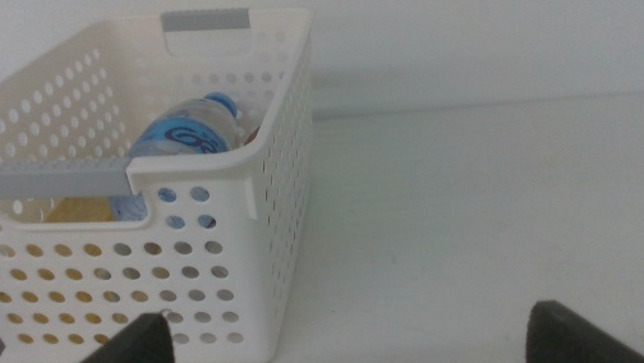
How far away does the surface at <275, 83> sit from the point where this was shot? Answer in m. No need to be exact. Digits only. 0.50
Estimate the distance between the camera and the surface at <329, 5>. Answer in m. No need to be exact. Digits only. 0.58
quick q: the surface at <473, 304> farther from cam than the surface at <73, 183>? Yes.
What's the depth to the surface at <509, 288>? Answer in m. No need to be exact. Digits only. 0.36
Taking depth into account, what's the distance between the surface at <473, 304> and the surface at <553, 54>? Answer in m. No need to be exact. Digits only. 0.36
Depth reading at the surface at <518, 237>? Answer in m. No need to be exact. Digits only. 0.41
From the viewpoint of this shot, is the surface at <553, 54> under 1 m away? Yes.
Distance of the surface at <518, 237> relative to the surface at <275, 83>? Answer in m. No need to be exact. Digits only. 0.23
